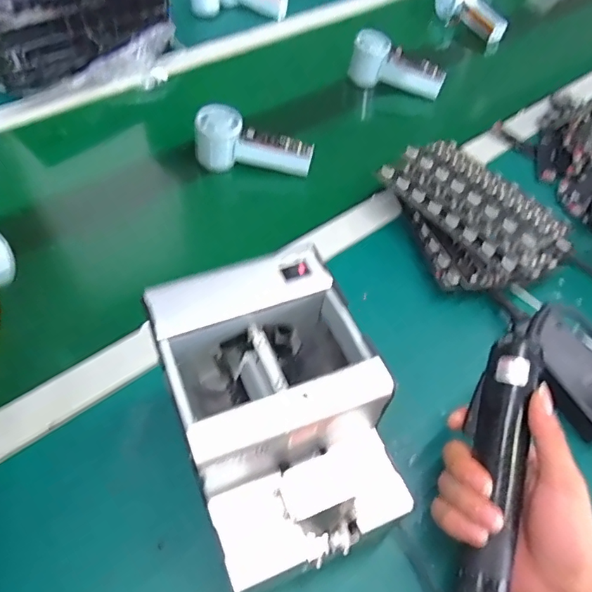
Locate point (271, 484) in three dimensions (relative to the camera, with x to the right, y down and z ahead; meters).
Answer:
(-0.016, 0.122, 0.311)

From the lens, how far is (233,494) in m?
0.305

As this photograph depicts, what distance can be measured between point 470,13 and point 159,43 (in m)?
0.596

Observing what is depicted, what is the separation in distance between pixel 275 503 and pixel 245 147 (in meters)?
0.443

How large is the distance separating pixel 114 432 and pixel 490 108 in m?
1.471

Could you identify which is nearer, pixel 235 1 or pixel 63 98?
pixel 63 98

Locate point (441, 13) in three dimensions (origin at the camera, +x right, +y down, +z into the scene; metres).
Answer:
(0.283, -0.550, 0.959)

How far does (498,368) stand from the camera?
0.371 m

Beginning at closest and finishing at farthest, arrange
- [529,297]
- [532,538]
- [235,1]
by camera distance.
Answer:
[532,538] < [529,297] < [235,1]

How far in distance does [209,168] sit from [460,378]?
1.310 feet

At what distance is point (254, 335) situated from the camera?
1.051 feet

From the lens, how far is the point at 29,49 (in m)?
0.667

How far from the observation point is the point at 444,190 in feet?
1.829

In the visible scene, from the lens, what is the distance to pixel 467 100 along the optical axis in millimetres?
1503

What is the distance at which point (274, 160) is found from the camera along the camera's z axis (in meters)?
0.621

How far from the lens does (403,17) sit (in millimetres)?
942

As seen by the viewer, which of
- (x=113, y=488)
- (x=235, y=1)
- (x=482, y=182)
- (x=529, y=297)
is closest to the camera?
(x=113, y=488)

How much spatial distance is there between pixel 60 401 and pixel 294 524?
24.3 centimetres

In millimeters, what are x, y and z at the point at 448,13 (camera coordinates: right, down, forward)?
(295, -546, 953)

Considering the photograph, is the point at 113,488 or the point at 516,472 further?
the point at 113,488

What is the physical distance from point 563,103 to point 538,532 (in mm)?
668

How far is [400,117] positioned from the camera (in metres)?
0.837

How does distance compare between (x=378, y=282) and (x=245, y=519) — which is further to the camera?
(x=378, y=282)
